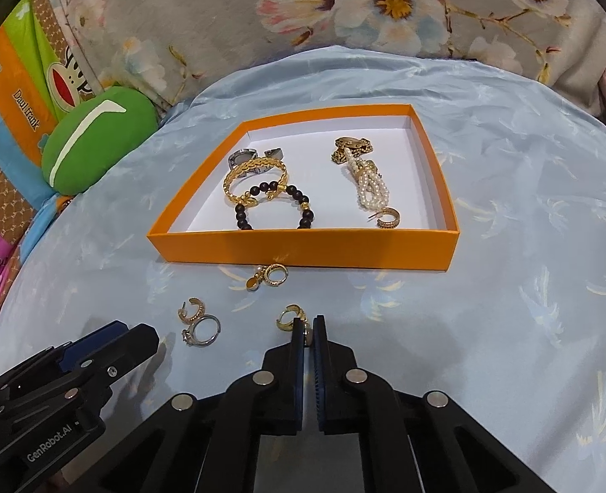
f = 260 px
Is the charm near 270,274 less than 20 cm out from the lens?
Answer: yes
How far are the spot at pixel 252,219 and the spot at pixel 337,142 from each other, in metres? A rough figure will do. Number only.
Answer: 0.11
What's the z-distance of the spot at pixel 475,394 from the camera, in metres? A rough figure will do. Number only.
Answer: 0.09
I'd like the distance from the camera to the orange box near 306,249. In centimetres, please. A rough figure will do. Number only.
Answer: 15
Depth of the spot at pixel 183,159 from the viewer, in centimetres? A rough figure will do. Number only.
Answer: 35
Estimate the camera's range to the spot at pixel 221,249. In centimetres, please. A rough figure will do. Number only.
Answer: 16
